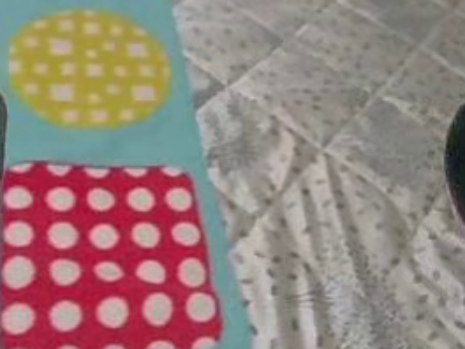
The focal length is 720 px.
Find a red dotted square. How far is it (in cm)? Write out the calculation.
Location: (104, 279)
Endpoints: (0, 262), (208, 262)
Size in the image = 208 - 0 = 208 px
Physical size ≈ 13.1 cm
Depth = focal length * physical size / size in the image = 720 * 13.1 / 208 = 45.3 cm
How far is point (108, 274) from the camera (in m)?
0.439
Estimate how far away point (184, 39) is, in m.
0.619
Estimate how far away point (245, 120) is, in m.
0.570
